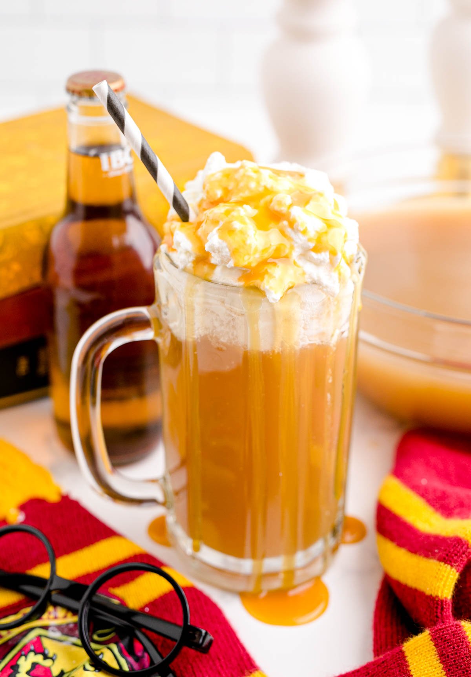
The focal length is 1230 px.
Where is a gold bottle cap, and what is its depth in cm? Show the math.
Position in the image: (92, 79)
Opposite edges: (66, 85), (123, 79)
Span in pixels = √((123 - 66)² + (85 - 79)²) = 57 px
True span ≈ 2.9 cm
Depth = focal length · true span / span in pixels = 1230 · 2.9 / 57 = 62.6 cm
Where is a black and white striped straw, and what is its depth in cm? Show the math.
Position in the image: (143, 150)
Opposite edges: (99, 83), (192, 219)
Span in pixels = √((192 - 99)² + (219 - 83)²) = 165 px
True span ≈ 7.3 cm
Depth = focal length · true span / span in pixels = 1230 · 7.3 / 165 = 54.4 cm
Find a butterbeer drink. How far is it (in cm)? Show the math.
Position in the image: (244, 373)
Opposite edges: (234, 586), (258, 166)
Span in pixels = √((258 - 234)² + (586 - 166)²) = 421 px
True span ≈ 19.2 cm
Depth = focal length · true span / span in pixels = 1230 · 19.2 / 421 = 56.1 cm
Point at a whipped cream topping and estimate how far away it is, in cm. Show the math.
Position in the image: (264, 229)
Opposite edges: (169, 214), (357, 242)
Span in pixels = √((357 - 169)² + (242 - 214)²) = 190 px
True span ≈ 8.3 cm
Depth = focal length · true span / span in pixels = 1230 · 8.3 / 190 = 53.7 cm
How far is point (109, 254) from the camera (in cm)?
64.5
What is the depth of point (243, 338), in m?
0.541
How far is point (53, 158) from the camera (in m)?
0.755
